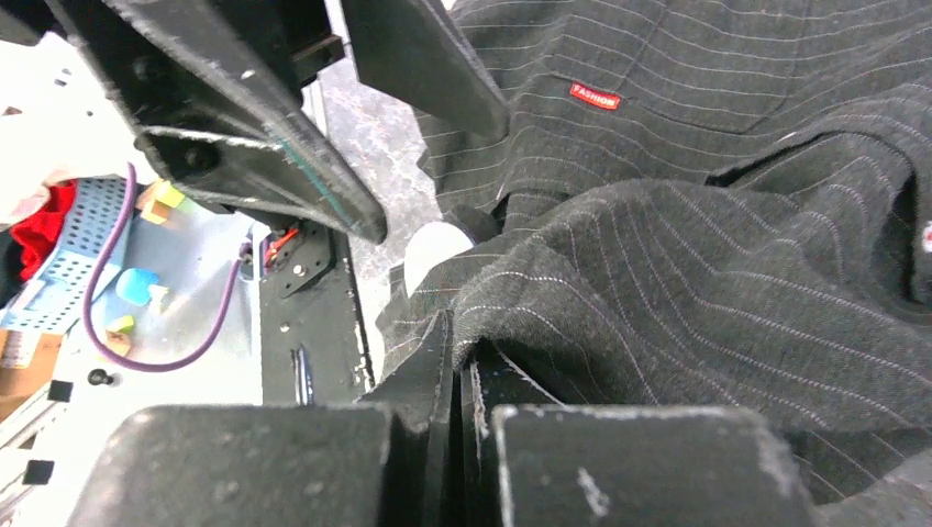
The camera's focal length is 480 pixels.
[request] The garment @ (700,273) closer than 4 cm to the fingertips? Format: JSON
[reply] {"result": false}
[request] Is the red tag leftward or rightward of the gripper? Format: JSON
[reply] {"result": "right"}
